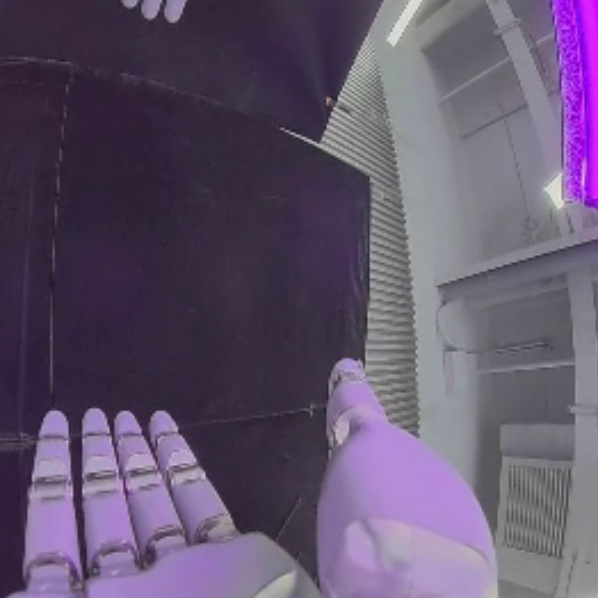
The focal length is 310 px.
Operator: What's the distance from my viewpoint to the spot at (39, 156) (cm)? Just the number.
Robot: 52.7
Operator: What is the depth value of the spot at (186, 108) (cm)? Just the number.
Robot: 76.4
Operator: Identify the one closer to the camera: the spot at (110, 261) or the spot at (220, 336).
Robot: spot at (110, 261)
